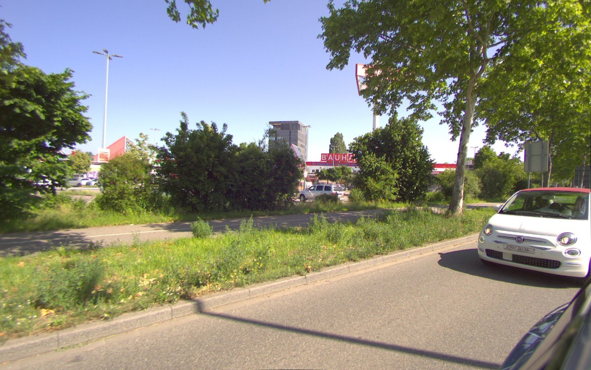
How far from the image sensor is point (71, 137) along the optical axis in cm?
1048

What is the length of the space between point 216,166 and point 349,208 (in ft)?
26.2

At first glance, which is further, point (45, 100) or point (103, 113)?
point (103, 113)

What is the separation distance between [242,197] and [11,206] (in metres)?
8.09

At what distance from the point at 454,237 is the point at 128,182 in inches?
430

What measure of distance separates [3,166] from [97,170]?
301cm

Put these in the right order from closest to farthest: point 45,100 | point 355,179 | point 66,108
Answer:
point 45,100 < point 66,108 < point 355,179

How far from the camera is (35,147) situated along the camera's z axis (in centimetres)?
1033

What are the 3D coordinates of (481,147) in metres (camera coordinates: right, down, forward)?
(36.59, -6.28, 58.88)

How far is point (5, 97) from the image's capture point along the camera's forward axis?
806 centimetres

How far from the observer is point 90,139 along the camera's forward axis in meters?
10.8

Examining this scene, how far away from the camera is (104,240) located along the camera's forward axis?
24.6 feet

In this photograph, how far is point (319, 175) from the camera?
56455 millimetres

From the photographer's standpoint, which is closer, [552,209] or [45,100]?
[552,209]

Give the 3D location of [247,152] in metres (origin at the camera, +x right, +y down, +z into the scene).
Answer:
(-2.28, -1.44, 15.71)

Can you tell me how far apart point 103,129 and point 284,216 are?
73.7 feet

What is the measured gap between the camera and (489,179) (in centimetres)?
3226

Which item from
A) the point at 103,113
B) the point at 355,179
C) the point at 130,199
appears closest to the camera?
the point at 130,199

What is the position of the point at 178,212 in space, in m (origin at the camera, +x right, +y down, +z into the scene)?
(-4.62, 1.23, 12.47)

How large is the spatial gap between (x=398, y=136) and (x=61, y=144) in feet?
66.0

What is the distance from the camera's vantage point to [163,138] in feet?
40.9

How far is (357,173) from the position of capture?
21.9 metres

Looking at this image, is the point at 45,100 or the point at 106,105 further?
the point at 106,105
